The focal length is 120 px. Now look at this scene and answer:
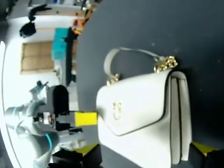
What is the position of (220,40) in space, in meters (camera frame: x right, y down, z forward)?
(0.121, -0.058, 0.096)

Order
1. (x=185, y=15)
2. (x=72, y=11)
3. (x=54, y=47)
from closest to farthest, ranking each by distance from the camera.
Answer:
1. (x=185, y=15)
2. (x=54, y=47)
3. (x=72, y=11)

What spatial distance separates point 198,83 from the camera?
0.126 metres

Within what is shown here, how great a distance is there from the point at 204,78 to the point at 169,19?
11.1 centimetres

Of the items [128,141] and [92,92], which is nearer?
[128,141]

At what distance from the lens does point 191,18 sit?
12.9 centimetres

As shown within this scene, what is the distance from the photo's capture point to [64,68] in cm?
134.5

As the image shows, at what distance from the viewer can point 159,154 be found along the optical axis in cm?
11.7

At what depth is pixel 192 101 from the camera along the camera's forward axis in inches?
5.26

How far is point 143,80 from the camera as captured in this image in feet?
0.499

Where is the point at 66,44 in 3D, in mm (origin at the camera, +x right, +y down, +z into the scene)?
(-546, -452, 1316)

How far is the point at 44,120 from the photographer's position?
0.274 metres

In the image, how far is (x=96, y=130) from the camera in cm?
46.6

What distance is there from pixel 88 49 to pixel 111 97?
0.356m

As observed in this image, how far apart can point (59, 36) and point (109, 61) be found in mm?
1269

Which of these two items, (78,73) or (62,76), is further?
(62,76)

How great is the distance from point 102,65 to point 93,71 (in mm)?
81

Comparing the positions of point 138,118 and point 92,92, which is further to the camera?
point 92,92

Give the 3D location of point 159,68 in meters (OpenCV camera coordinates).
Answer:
(0.067, -0.024, 0.168)

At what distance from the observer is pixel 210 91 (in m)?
0.111

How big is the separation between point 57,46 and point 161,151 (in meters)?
1.475

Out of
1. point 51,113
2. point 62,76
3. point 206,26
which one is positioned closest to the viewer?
point 206,26

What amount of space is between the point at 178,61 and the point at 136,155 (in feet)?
0.492
